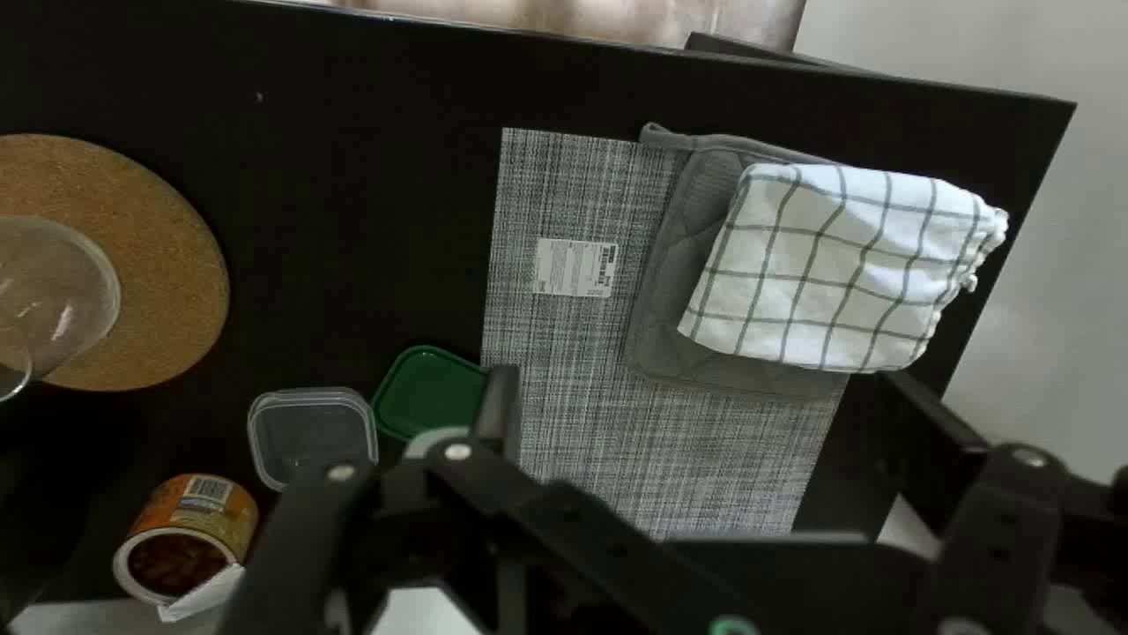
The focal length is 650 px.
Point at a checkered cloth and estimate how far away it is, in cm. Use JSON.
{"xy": [851, 245], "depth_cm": 47.7}
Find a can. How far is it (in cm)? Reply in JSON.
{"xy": [189, 534], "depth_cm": 50.6}
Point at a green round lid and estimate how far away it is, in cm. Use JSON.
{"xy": [428, 393], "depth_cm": 51.8}
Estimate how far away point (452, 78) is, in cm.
41.2
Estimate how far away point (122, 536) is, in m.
0.548
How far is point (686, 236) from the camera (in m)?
0.480
